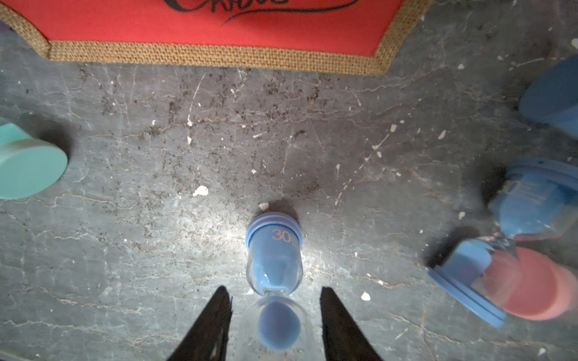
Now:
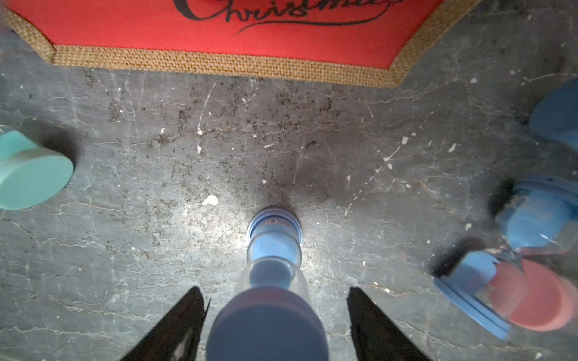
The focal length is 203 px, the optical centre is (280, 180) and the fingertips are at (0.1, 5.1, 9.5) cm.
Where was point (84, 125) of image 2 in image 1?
[78, 118]
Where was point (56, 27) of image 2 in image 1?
[50, 23]
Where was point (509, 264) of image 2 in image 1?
[503, 252]
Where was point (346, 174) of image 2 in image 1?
[336, 163]
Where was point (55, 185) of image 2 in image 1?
[49, 176]
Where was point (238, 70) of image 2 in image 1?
[226, 61]
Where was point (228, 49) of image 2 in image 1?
[216, 40]
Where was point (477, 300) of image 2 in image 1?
[472, 290]
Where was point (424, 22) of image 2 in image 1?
[403, 2]
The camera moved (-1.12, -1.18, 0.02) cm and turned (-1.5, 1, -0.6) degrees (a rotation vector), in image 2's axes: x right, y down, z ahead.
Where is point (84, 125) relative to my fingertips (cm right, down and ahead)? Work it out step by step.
Match in image 1: (78, 118)
Lens distortion: small
Without the rotation = (78, 118) rotated by (1.5, -1, 0.6) degrees = (70, 109)
Shift in y = 109 - 125 = -16 px
Pixels from centre = 109 - 180 = -71 px
Depth = (focal length * move down - pixels from centre * move ahead) / shift = (203 * (-1.18) - (-71) * 0.02) / (-16) = (-239.54 - (-1.42)) / (-16) = -238.12 / (-16) = 14.9 cm
Right of the camera: about -14.4 cm
Down from the camera: about -3.8 cm
From the fingertips = (right, down, depth) - fingertips = (-14.4, -3.8, 14.9) - (0.1, 5.1, 9.5) = (-14.5, -8.9, 5.4) cm
Between the fingers? no
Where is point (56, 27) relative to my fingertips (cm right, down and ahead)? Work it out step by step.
Match in image 1: (50, 23)
Lens distortion: small
Without the rotation = (50, 23) rotated by (1.5, -1, 0.6) degrees = (38, 8)
Shift in y = 8 - 27 = -19 px
Pixels from centre = 8 - 180 = -172 px
Depth = (focal length * move down - pixels from centre * move ahead) / shift = (203 * (-1.18) - (-172) * 0.02) / (-19) = (-239.54 - (-3.44)) / (-19) = -236.1 / (-19) = 12.4 cm
Right of the camera: about -13.7 cm
Down from the camera: about -8.8 cm
From the fingertips = (right, down, depth) - fingertips = (-13.7, -8.8, 12.4) - (0.1, 5.1, 9.5) = (-13.8, -13.9, 2.9) cm
Between the fingers? no
